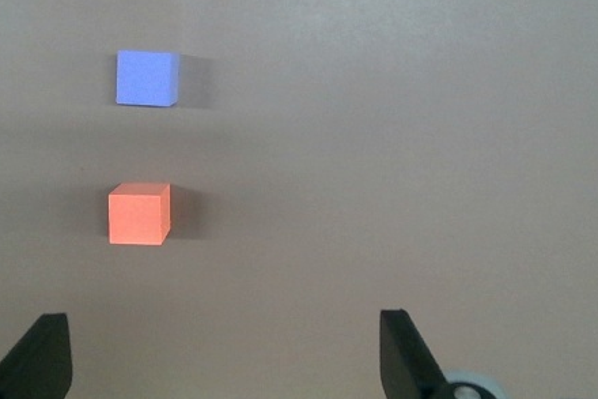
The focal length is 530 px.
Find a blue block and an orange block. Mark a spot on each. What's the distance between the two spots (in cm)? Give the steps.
Blue block: at (146, 72), depth ≈ 59.7 cm
Orange block: at (137, 204), depth ≈ 62.1 cm
Difference in the image plane ≈ 15.4 cm
Depth difference = 62.1 - 59.7 = 2.4 cm
Distance = √(difference in the image plane² + depth difference²) = √(15.4² + 2.4²) = 15.6 cm
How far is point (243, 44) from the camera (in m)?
0.647
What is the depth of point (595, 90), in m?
0.643
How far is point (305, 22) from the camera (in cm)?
64.1
